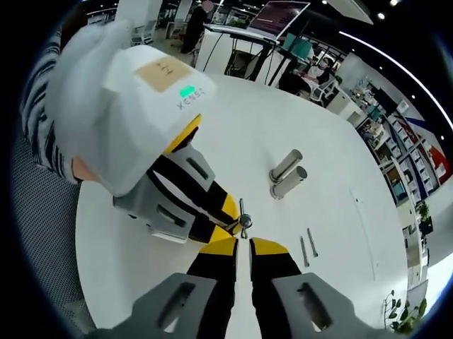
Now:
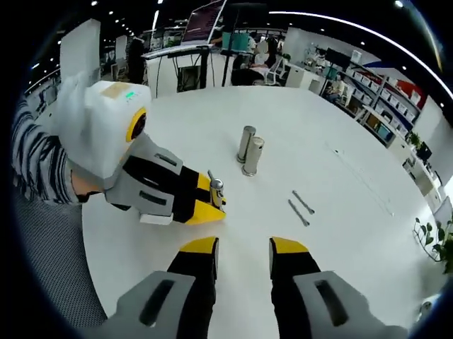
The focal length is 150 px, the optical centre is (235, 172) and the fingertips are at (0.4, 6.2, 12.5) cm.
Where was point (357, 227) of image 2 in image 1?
[343, 280]
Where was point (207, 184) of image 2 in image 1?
[232, 210]
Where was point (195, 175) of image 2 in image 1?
[223, 195]
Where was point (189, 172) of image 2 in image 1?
[218, 190]
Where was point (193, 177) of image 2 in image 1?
[221, 197]
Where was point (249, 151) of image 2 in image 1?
[286, 175]
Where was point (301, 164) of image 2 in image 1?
[324, 203]
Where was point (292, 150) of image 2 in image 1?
[321, 186]
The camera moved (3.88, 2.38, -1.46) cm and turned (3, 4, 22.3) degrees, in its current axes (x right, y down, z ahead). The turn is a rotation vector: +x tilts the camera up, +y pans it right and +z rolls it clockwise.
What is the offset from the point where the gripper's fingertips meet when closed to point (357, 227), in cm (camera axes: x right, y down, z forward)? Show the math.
In image 1: (343, 280)
Lens distortion: too large to triangulate
Depth by eye ≈ 19.5 cm
Right of the camera ≈ 22.3 cm
Down from the camera ≈ 10.0 cm
Offset = (right, down, depth) - fingertips = (22.3, 10.0, 19.5) - (0.4, 6.2, 12.5) = (21.9, 3.8, 7.0) cm
Between the fingers? no
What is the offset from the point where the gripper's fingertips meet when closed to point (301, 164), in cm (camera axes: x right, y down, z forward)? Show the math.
In image 1: (324, 203)
Lens distortion: too large to triangulate
Depth by eye ≈ 28.3 cm
Right of the camera ≈ 13.2 cm
Down from the camera ≈ -1.8 cm
Offset = (right, down, depth) - fingertips = (13.2, -1.8, 28.3) - (0.4, 6.2, 12.5) = (12.8, -8.0, 15.8) cm
Between the fingers? no
